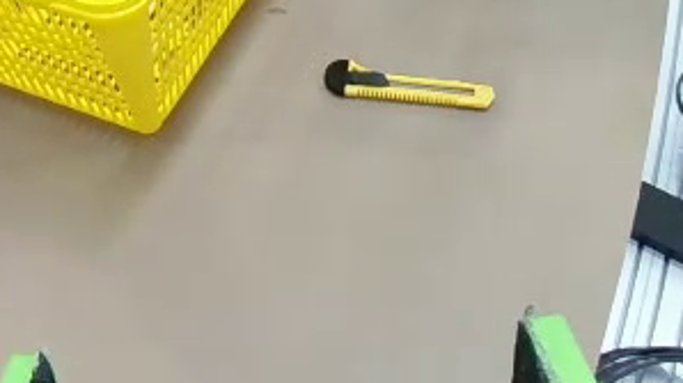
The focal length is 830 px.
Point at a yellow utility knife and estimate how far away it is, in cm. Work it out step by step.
Pixel: (344, 79)
Opposite edges: (326, 74), (491, 105)
Span in the image = √((491 - 326)² + (105 - 74)²) = 168 px
Actual span ≈ 14.2 cm
Depth = focal length · actual span / span in the image = 830 · 14.2 / 168 = 70.2 cm
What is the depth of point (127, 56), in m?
0.588
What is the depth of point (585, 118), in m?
0.662
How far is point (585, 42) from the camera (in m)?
0.716
